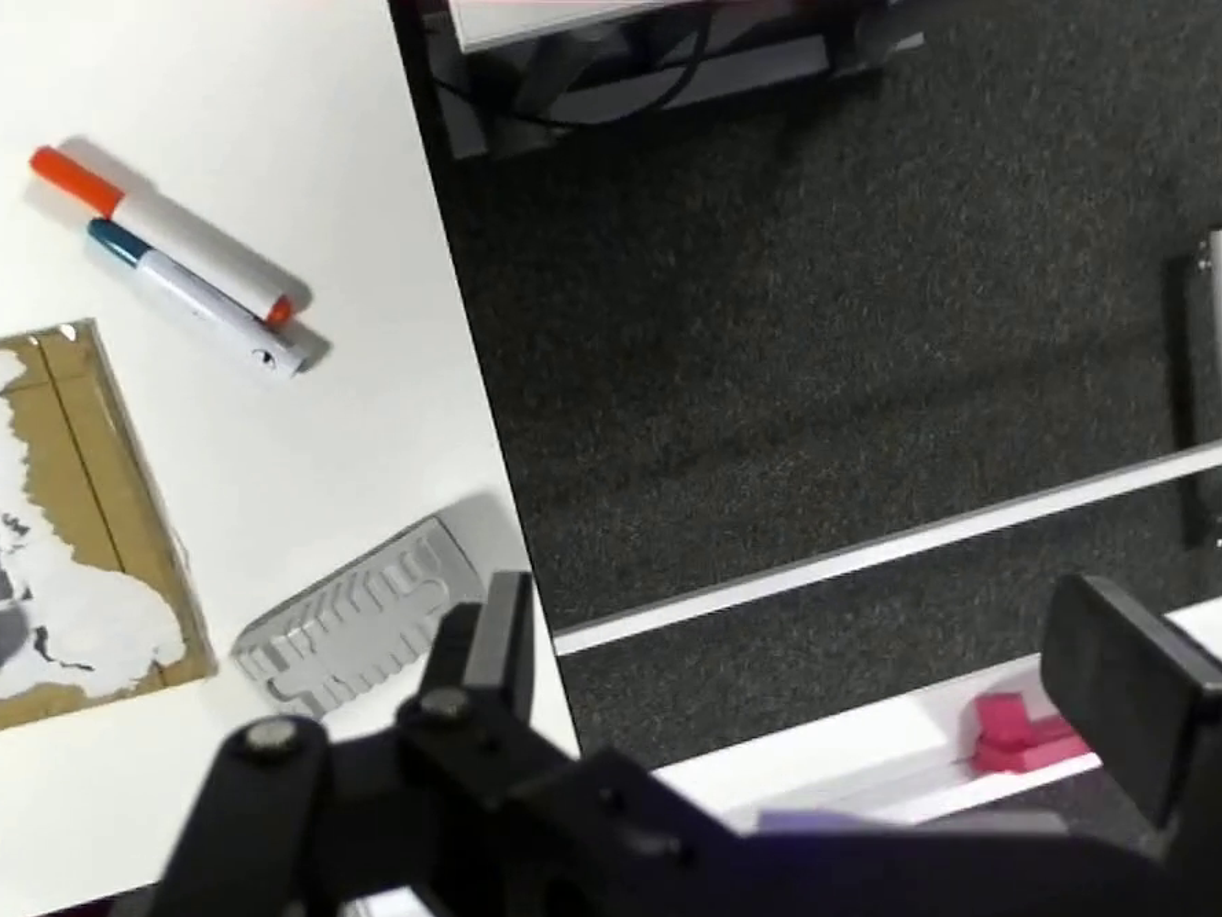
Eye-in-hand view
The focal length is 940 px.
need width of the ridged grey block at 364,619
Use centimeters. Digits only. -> 6.6
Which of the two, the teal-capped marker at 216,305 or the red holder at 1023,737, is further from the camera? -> red holder
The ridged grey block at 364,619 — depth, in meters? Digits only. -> 0.505
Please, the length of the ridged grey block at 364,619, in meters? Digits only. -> 0.132
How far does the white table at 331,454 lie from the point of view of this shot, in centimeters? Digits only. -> 53.6
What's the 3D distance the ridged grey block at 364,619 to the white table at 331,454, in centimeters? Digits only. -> 9.9
